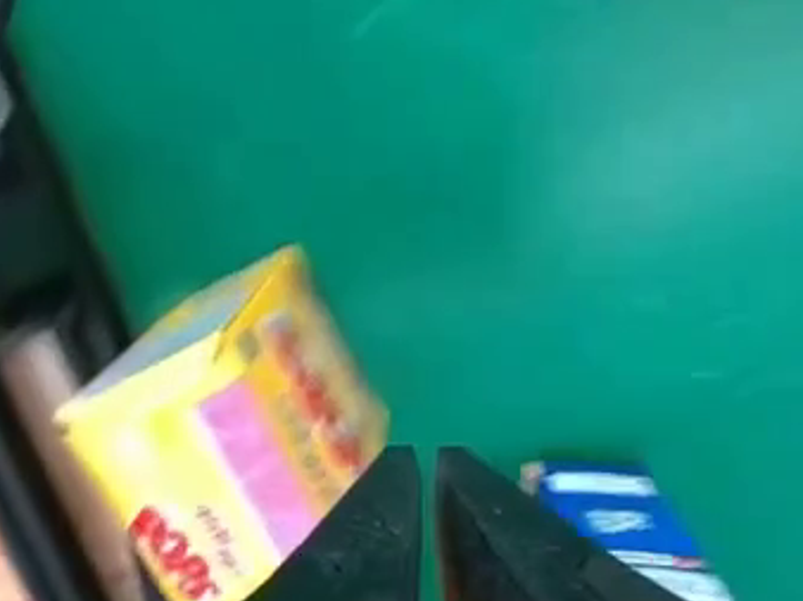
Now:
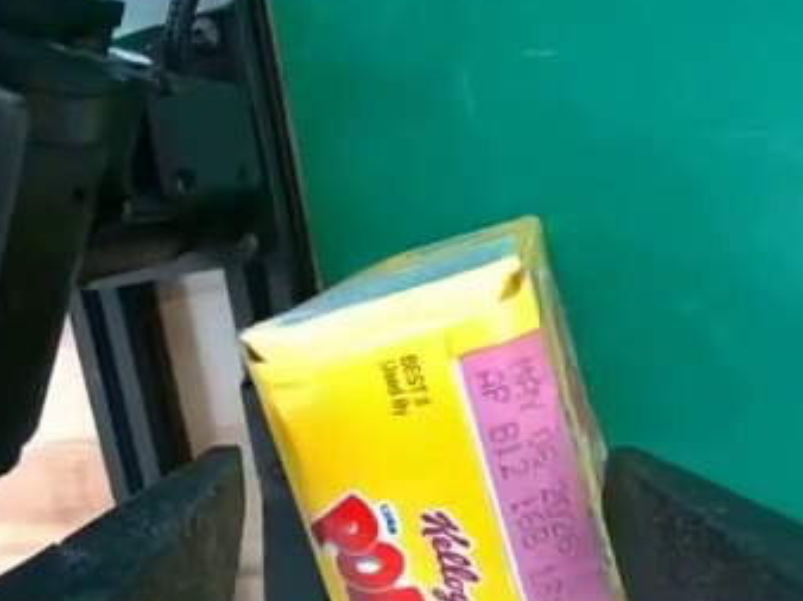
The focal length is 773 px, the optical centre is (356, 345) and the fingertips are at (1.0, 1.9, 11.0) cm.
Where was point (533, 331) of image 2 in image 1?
[244, 373]
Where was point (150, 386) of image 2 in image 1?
[9, 440]
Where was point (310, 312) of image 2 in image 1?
[103, 383]
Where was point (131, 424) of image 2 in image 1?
[0, 474]
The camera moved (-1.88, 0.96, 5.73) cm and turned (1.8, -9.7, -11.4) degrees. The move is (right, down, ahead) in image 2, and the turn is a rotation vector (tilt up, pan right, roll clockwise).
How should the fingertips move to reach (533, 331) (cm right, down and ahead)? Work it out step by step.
Match in image 1: (244, 373)
Lens distortion: small
With the camera's turn undone = (244, 373) rotated by (-1.8, 9.7, 11.4) degrees = (369, 387)
Parallax in x = 369 − 533 = -164 px
Pixels from centre = 369 − 356 = 13 px
Depth = (focal length × move right − pixels from centre × move ahead) ÷ parallax = (773 × (-1.88) − 13 × 5.73) ÷ (-164) = (-1453.24 − 74.49) ÷ (-164) = -1527.73 ÷ (-164) = 9.3 cm
Right of the camera = (x − centre x) × depth ÷ focal length = (533 − 356) × 9.3 ÷ 773 = 2.1 cm
Down from the camera = (y − centre y) × depth ÷ focal length = (331 − 345) × 9.3 ÷ 773 = -0.2 cm
Offset = (right, down, depth) − fingertips = (2.1, -0.2, 9.3) − (1.0, 1.9, 11.0) = (1.1, -2.1, -1.7) cm
Is that point where the fingertips would close? no
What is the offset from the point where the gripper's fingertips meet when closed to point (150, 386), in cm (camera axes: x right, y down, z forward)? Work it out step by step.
Match in image 1: (9, 440)
Lens distortion: small
With the camera's turn undone = (9, 440) rotated by (-1.8, 9.7, 11.4) degrees = (142, 404)
Parallax in y = 404 − 386 = 18 px
Pixels from centre = 404 − 345 = 59 px
Depth = (focal length × move down − pixels from centre × move ahead) ÷ parallax = (773 × 0.96 − 59 × 5.73) ÷ 18 = (742.08 − 338.07) ÷ 18 = 404.01 ÷ 18 = 22.4 cm
Right of the camera = (x − centre x) × depth ÷ focal length = (150 − 356) × 22.4 ÷ 773 = -6.0 cm
Down from the camera = (y − centre y) × depth ÷ focal length = (386 − 345) × 22.4 ÷ 773 = 1.2 cm
Offset = (right, down, depth) − fingertips = (-6.0, 1.2, 22.4) − (1.0, 1.9, 11.0) = (-7.0, -0.7, 11.4) cm
Is that point where the fingertips would close? no
